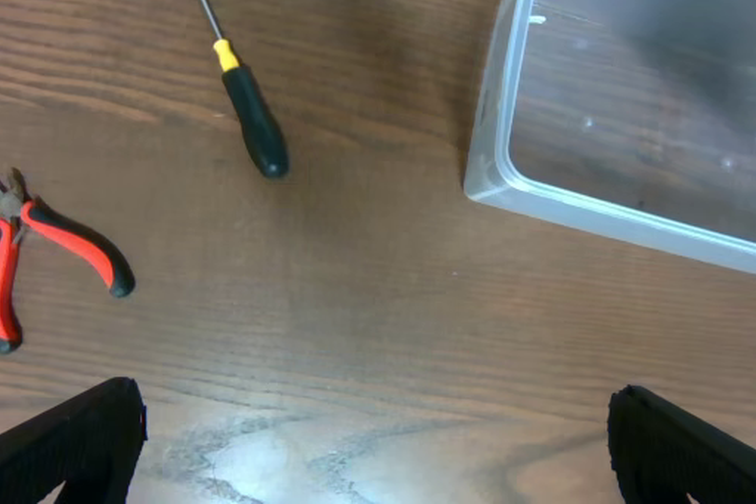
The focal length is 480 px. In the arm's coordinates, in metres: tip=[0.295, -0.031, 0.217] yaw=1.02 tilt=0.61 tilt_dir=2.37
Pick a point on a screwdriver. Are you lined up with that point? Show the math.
Screwdriver: pixel (262, 133)
Going straight down, the gripper lands at: (324, 335)
Offset right in the image ≈ -0.045 m
Offset up in the image ≈ 0.131 m
Image right, in the arm's axes = (cos(yaw), sin(yaw)) = (cos(1.02), sin(1.02)) = (0.523, 0.852)
Image up, in the arm's axes = (-sin(yaw), cos(yaw)) = (-0.852, 0.523)
Move = offset right · image right + offset up · image up = -0.045 · (0.523, 0.852) + 0.131 · (-0.852, 0.523) = (-0.135, 0.030) m
Goal = tip + move = (0.295, -0.031) + (-0.135, 0.030) = (0.160, -0.001) m
Distance to move = √((-0.135)² + 0.030²) = 0.138 m
Lined up (within 0.02 m)? 0.138 ≥ 0.02, so no
